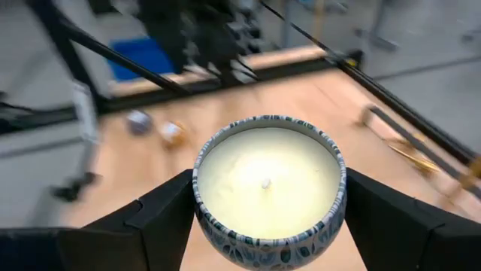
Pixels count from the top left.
I want to know how far the candle tin at (268, 184) is from the camera. In meters, please. A rough figure will do. Reply in plain English.
0.10 meters from the camera.
